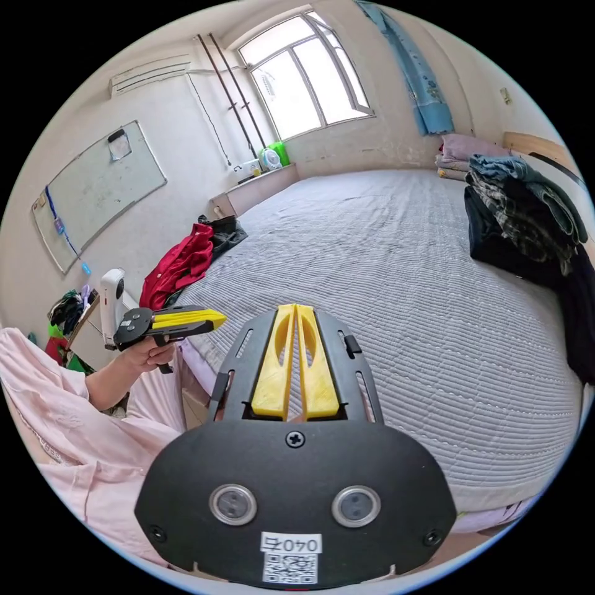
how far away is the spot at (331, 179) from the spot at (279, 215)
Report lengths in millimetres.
938 mm
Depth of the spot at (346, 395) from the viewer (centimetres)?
6.2 cm
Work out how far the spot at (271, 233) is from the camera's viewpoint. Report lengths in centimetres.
79.2 cm
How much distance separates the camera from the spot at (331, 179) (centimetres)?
145.6 cm
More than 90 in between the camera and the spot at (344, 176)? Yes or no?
no
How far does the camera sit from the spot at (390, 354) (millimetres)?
243 mm
